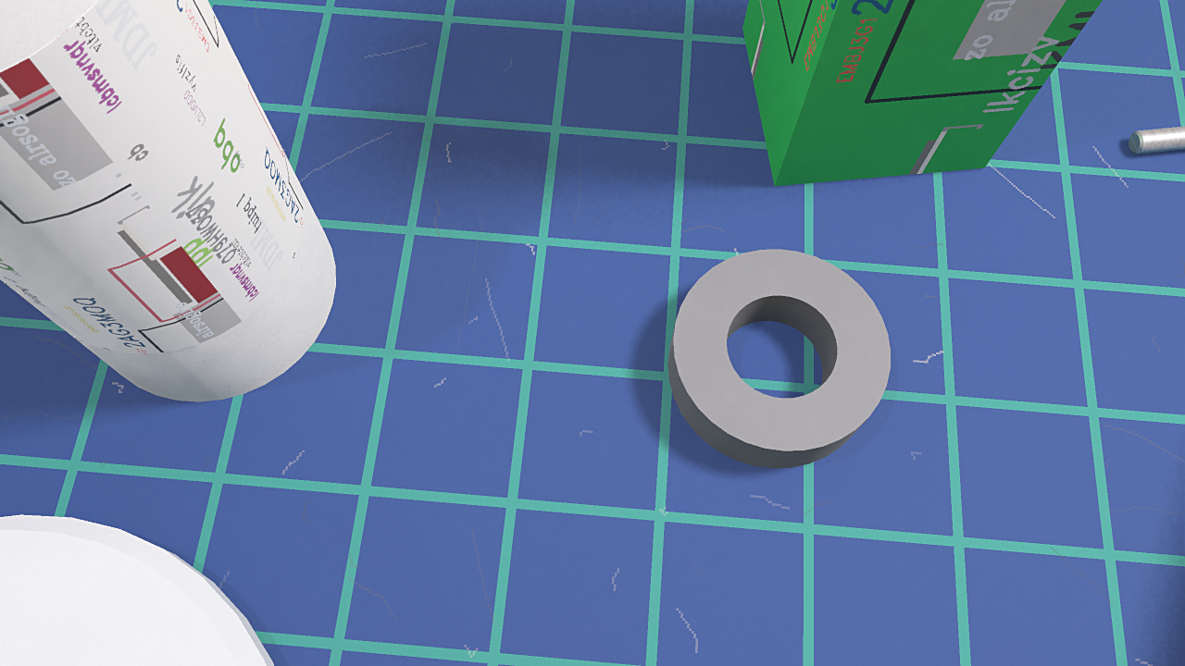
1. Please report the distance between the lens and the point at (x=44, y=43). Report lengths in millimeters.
162
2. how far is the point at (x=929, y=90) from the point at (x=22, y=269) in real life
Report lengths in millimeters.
238
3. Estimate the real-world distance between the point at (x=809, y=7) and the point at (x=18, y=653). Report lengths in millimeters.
268
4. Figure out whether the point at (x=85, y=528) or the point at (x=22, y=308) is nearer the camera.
point at (x=85, y=528)
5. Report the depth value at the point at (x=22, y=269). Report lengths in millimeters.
214
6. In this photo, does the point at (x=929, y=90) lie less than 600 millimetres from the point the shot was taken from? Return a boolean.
True
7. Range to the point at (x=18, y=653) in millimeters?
251
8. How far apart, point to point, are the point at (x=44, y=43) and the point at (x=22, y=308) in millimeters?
174
